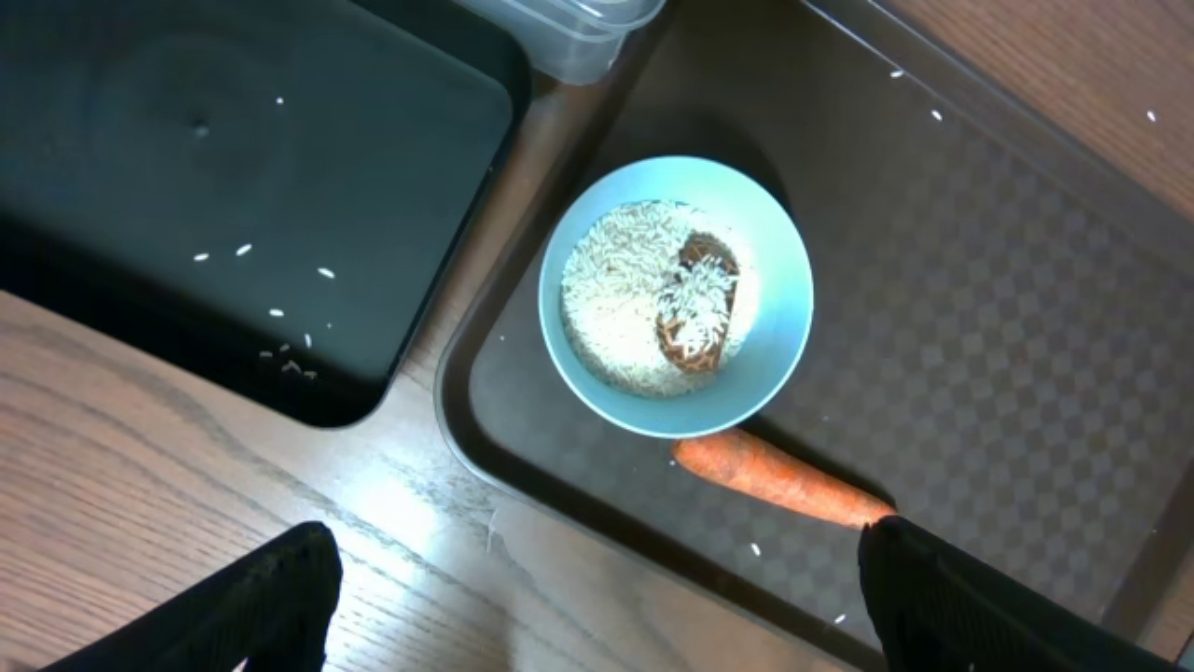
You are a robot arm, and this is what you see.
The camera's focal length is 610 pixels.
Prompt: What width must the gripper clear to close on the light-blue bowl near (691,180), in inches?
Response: 4.7 in

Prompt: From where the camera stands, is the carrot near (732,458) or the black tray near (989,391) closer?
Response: the carrot

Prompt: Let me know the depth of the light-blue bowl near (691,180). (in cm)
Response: 27.8 cm

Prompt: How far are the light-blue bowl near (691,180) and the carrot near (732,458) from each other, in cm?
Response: 13.0 cm

